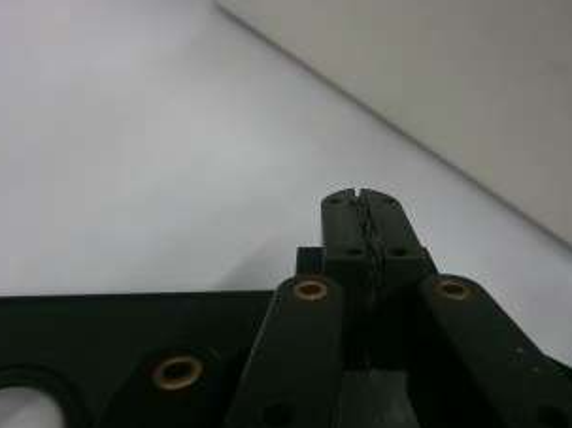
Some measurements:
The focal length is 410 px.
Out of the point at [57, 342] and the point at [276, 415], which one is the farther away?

The point at [57, 342]

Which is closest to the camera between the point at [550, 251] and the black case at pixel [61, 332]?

The black case at pixel [61, 332]

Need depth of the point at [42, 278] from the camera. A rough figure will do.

Around 14 cm

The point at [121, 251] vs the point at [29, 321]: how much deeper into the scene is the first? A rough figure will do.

Around 3 cm

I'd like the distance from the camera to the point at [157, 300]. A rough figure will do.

Around 13 cm

